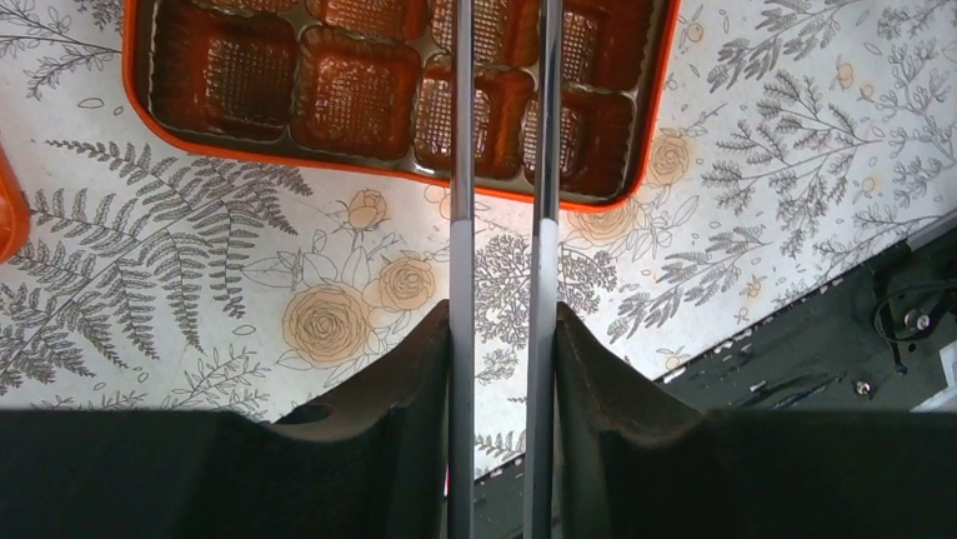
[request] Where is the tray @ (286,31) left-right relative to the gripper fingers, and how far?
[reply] left 8.1 cm
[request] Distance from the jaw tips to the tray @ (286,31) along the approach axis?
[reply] 10.5 cm
